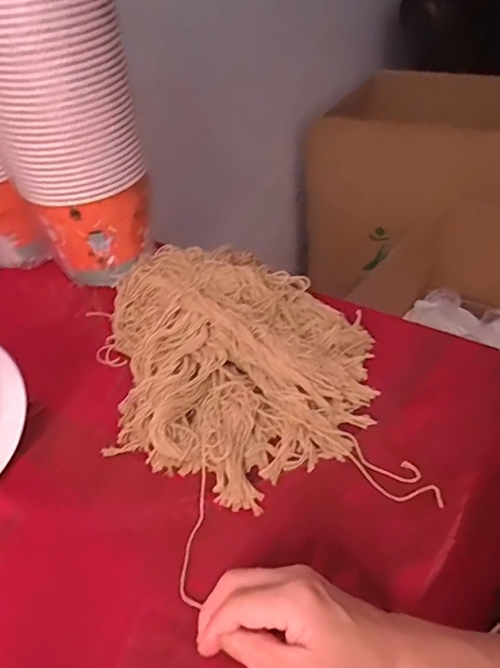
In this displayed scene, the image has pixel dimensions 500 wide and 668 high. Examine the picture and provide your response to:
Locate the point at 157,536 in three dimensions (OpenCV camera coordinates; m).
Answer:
(-0.079, 0.174, 0.435)

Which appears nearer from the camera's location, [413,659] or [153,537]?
[413,659]

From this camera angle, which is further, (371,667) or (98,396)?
(98,396)

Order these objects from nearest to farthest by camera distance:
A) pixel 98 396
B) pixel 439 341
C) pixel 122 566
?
pixel 122 566 < pixel 98 396 < pixel 439 341

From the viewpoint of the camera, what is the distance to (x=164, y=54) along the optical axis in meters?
1.731

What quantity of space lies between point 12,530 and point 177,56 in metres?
1.654

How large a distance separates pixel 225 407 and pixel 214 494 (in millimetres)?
84

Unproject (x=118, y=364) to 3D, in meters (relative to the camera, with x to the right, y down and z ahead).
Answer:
(-0.153, 0.036, 0.600)

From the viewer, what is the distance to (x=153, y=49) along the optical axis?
1770mm

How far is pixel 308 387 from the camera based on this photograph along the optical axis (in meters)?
0.514

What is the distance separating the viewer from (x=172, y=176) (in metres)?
2.116

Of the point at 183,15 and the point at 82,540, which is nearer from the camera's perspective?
the point at 82,540

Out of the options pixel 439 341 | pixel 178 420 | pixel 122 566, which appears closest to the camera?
pixel 122 566

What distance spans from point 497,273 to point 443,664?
1.264 m

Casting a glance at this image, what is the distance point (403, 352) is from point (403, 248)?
39.19 inches

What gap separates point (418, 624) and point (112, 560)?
24.3 centimetres

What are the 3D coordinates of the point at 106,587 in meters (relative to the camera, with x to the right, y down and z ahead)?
(-0.117, 0.205, 0.408)

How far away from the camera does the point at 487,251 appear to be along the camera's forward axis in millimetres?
1315

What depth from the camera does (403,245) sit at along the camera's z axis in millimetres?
1566

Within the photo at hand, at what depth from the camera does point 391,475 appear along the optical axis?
46.5 centimetres

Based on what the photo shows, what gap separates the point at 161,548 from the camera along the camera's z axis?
1.399 feet

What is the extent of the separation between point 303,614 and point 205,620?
74 mm

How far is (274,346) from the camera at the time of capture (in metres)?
0.527
